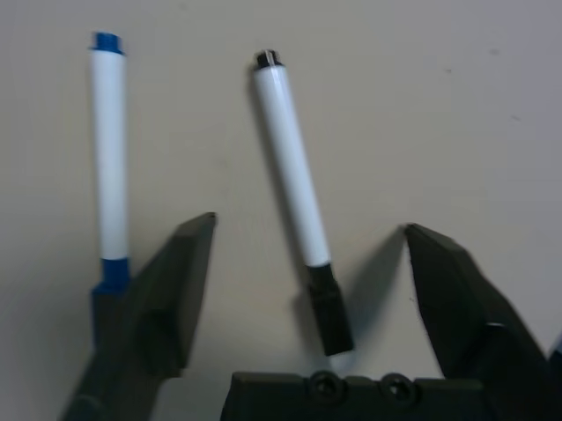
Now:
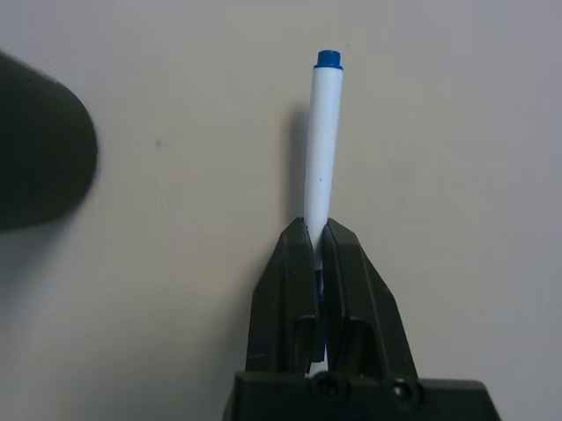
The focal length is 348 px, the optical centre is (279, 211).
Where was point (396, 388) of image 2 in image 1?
on the gripper
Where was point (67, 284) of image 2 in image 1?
out of view
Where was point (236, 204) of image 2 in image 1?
[22, 175]
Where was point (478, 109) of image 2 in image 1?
[303, 111]
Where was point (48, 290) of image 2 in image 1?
out of view
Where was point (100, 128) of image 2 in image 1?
out of view
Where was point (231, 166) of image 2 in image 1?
[16, 130]
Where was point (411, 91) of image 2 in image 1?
[233, 77]
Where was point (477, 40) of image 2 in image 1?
[315, 30]
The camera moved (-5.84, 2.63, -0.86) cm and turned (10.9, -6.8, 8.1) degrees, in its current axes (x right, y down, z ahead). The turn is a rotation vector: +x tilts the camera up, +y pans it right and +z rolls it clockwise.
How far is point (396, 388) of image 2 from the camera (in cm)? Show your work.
In image 1: it moves with the camera, so can't triangulate
Estimated depth ~ 6.1 cm
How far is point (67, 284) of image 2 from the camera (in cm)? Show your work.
In image 1: out of view, so can't triangulate
Estimated depth ~ 14.6 cm
